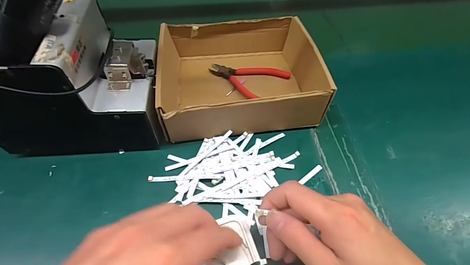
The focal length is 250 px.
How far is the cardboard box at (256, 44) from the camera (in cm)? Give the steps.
Endpoints: (155, 95), (336, 86)
Actual span ≈ 26.3 cm
Span in pixels = √((336 − 155)² + (95 − 86)²) = 181 px
Distance = focal length × actual span ÷ span in pixels = 250 × 26.3 ÷ 181 = 36.3 cm
